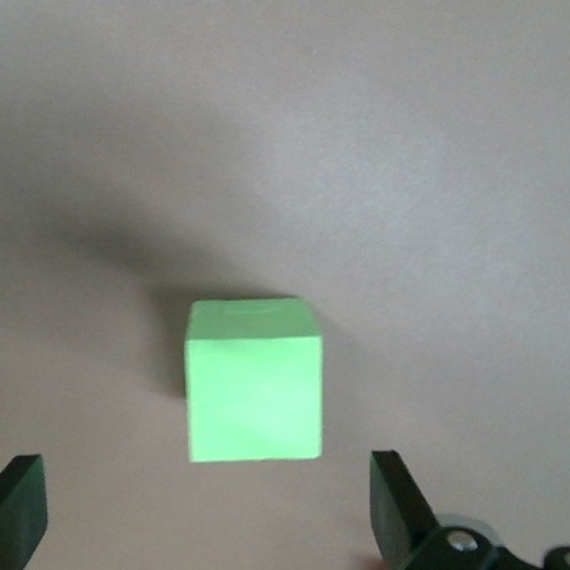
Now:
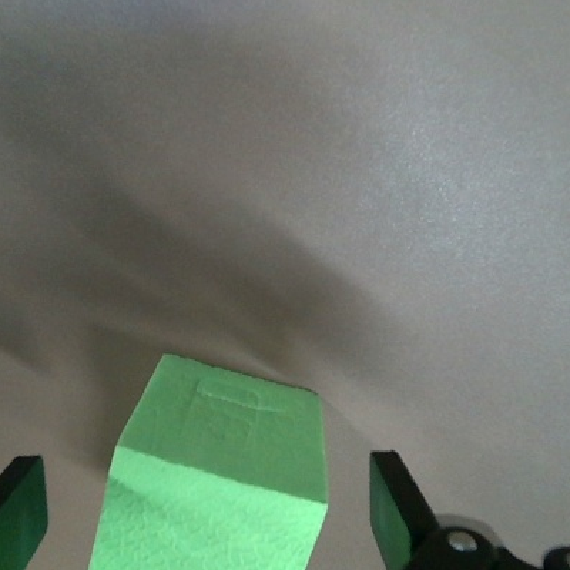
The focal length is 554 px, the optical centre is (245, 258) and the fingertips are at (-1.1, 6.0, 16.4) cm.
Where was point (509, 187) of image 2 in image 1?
[405, 163]
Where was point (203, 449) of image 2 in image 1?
[238, 331]
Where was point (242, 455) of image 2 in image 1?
[264, 331]
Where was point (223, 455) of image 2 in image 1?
[251, 331]
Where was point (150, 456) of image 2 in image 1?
[208, 340]
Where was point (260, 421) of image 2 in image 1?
[267, 315]
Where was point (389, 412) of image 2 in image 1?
[358, 304]
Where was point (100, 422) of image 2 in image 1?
[161, 351]
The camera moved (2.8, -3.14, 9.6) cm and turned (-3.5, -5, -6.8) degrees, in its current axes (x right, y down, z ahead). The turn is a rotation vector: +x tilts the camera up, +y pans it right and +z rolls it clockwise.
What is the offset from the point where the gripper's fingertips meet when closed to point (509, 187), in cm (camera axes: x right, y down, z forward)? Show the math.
In image 1: (405, 163)
Lens distortion: small
Without the rotation = (405, 163) rotated by (3.5, 5, 6.8) degrees = (474, 148)
Parallax in y = 148 − 187 = -39 px
Pixels from centre = 148 − 258 = -110 px
Depth = (focal length × move down − pixels from centre × move ahead) ÷ parallax = (554 × (-3.14) − (-110) × 9.6) ÷ (-39) = (-1739.56 − (-1056)) ÷ (-39) = -683.56 ÷ (-39) = 17.5 cm
Right of the camera = (x − centre x) × depth ÷ focal length = (509 − 245) × 17.5 ÷ 554 = 8.3 cm
Down from the camera = (y − centre y) × depth ÷ focal length = (187 − 258) × 17.5 ÷ 554 = -2.2 cm
From the fingertips = (right, down, depth) − fingertips = (8.3, -2.2, 17.5) − (-1.1, 6.0, 16.4) = (9.4, -8.2, 1.1) cm
Between the fingers? no
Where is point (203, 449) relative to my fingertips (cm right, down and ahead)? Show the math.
In image 1: (238, 331)
Lens distortion: small
Without the rotation = (238, 331) rotated by (3.5, 5, 6.8) degrees = (280, 299)
Parallax in y = 299 − 449 = -150 px
Pixels from centre = 299 − 258 = 41 px
Depth = (focal length × move down − pixels from centre × move ahead) ÷ parallax = (554 × (-3.14) − 41 × 9.6) ÷ (-150) = (-1739.56 − 393.6) ÷ (-150) = -2133.16 ÷ (-150) = 14.2 cm
Right of the camera = (x − centre x) × depth ÷ focal length = (203 − 245) × 14.2 ÷ 554 = -1.1 cm
Down from the camera = (y − centre y) × depth ÷ focal length = (449 − 258) × 14.2 ÷ 554 = 4.9 cm
From the fingertips = (right, down, depth) − fingertips = (-1.1, 4.9, 14.2) − (-1.1, 6.0, 16.4) = (0.0, -1.1, -2.2) cm
Between the fingers? maybe
